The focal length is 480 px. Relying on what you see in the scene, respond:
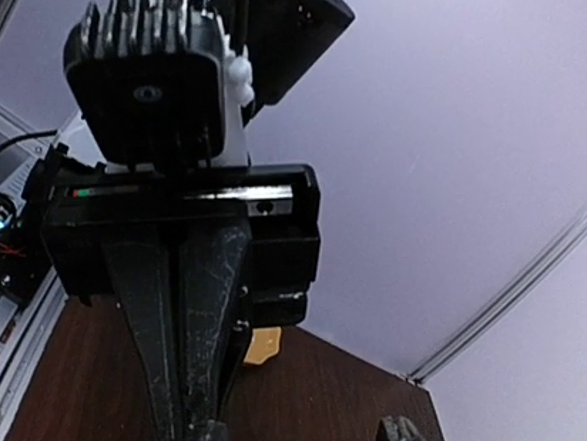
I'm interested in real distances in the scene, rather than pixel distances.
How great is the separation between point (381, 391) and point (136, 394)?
47.4 centimetres

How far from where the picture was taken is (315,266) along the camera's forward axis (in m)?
0.187

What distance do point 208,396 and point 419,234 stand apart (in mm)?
736

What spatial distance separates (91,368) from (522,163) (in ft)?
2.353

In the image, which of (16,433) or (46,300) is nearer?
(16,433)

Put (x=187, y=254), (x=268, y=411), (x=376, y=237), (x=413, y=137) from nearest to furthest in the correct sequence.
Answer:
(x=187, y=254), (x=268, y=411), (x=413, y=137), (x=376, y=237)

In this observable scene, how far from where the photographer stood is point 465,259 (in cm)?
85.4

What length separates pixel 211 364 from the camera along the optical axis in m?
0.128

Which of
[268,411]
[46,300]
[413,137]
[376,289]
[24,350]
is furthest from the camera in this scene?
[376,289]

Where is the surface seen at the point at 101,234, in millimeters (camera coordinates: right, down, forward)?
(-61, 5, 145)

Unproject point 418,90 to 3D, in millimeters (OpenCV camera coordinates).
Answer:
(187, -192, 688)

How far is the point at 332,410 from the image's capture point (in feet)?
2.287

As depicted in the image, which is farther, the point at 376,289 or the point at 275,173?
the point at 376,289

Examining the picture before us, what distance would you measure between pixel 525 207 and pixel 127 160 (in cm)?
81.5

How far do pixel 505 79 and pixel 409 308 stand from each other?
1.508 feet

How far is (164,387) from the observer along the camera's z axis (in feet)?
0.404

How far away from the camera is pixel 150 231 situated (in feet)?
0.479

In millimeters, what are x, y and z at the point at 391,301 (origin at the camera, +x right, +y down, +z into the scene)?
(183, 154, 892)

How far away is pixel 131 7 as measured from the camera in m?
0.091

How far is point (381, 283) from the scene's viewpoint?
86.8cm

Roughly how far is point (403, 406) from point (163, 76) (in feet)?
2.777

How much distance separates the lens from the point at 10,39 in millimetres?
602
